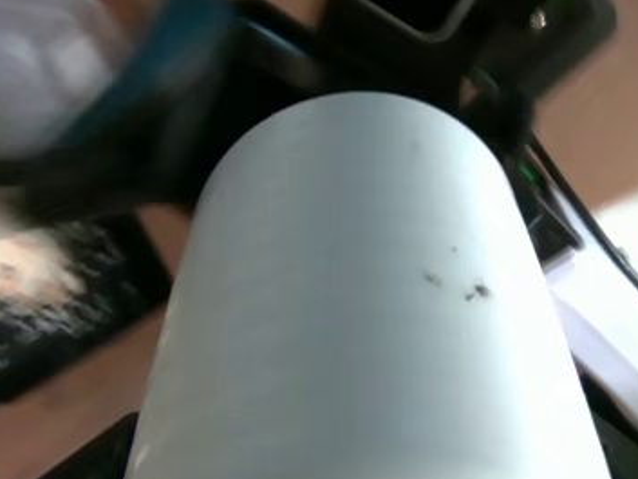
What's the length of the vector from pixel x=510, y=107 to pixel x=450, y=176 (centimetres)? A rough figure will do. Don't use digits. fifteen centimetres
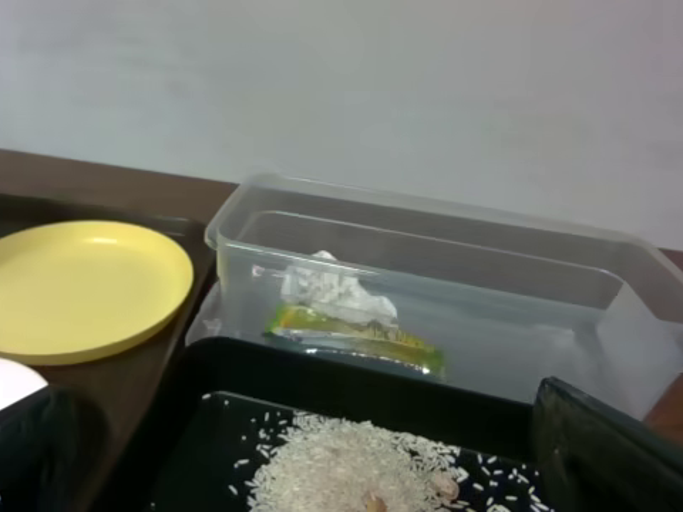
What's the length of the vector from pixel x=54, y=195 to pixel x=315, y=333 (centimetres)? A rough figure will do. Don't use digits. thirty-eight centimetres
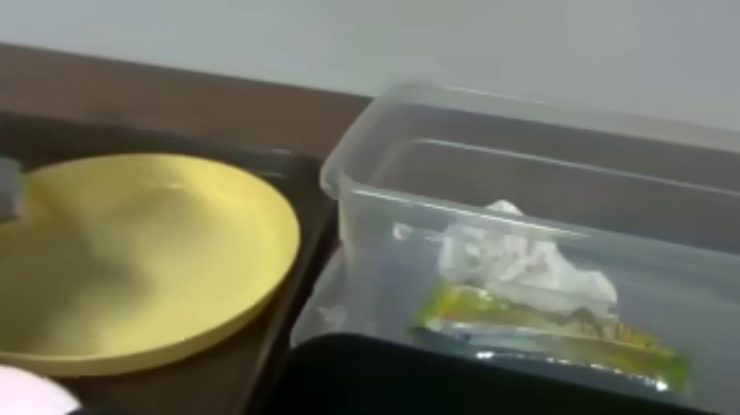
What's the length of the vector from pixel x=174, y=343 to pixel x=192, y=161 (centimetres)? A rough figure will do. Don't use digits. sixteen centimetres
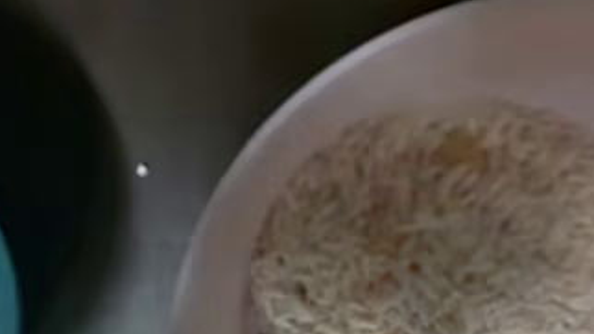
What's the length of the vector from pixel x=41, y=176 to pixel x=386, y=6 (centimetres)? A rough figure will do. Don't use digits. nine centimetres
